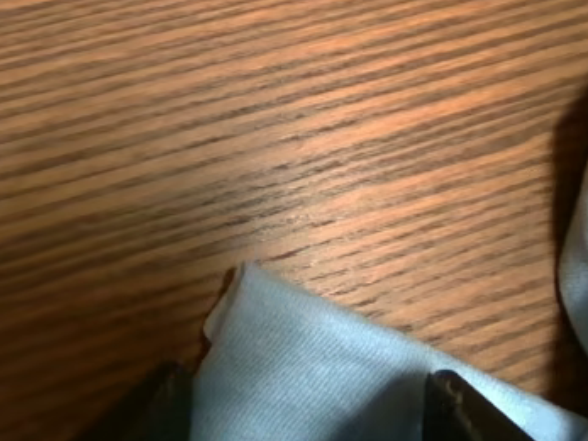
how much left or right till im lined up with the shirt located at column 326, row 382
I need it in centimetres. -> Right: 0.4 centimeters.
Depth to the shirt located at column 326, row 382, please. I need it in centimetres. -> 9.9 centimeters.
